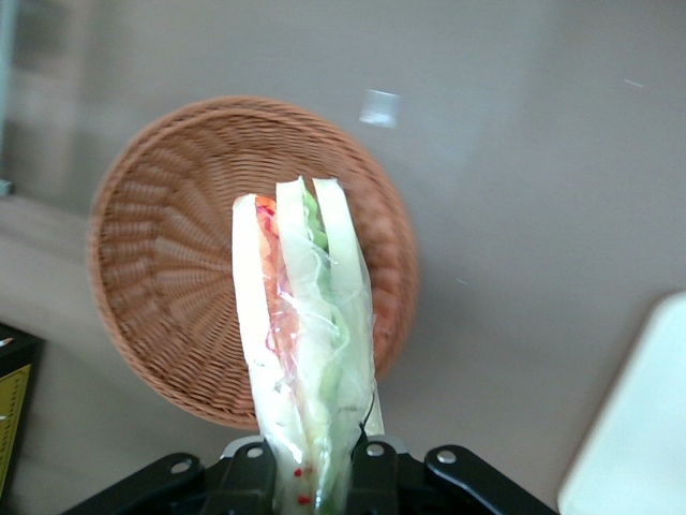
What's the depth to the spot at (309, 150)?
roughly 36.3 centimetres
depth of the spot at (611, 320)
roughly 38.7 centimetres
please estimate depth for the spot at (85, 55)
roughly 40.0 centimetres
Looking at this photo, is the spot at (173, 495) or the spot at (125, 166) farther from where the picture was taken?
the spot at (125, 166)
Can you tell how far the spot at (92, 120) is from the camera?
roughly 41.0 centimetres
